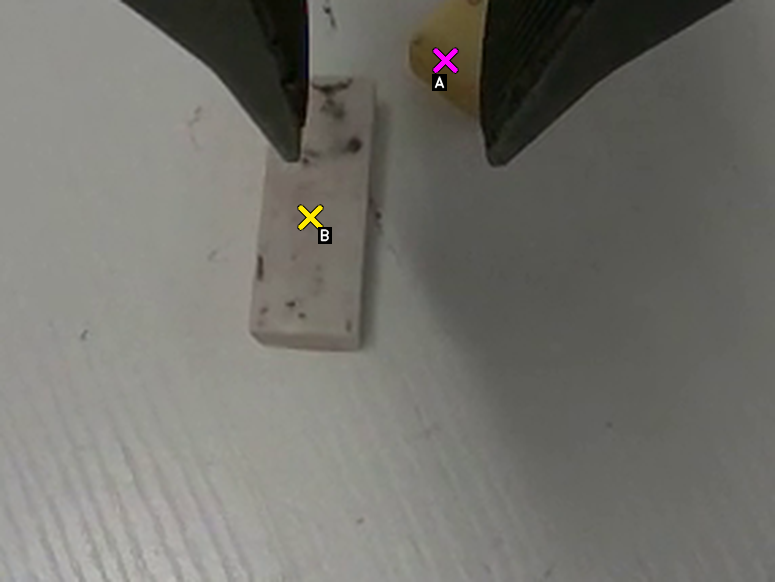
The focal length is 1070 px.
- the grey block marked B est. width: 22 mm.
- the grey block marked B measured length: 53 mm.
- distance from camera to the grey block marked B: 204 mm.
